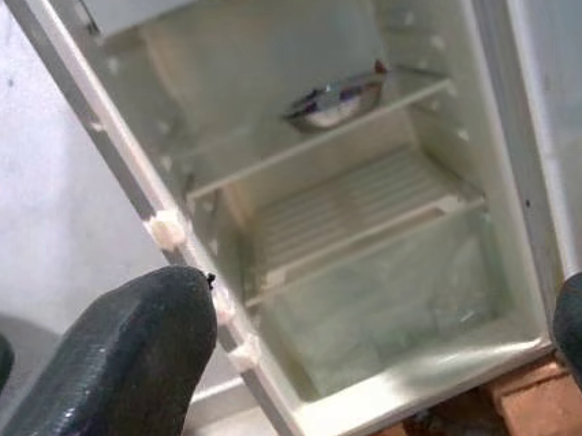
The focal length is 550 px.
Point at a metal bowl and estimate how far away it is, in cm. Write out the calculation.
Position in the image: (335, 104)
Edge pixels: (290, 123), (383, 83)
Size in pixels = sqrt((383 - 290)**2 + (123 - 83)**2) = 101 px
Physical size ~ 13.0 cm
Depth = focal length * physical size / size in pixels = 550 * 13.0 / 101 = 70.8 cm
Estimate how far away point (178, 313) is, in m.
0.083
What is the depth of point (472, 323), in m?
0.916
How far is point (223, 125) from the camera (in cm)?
92.3
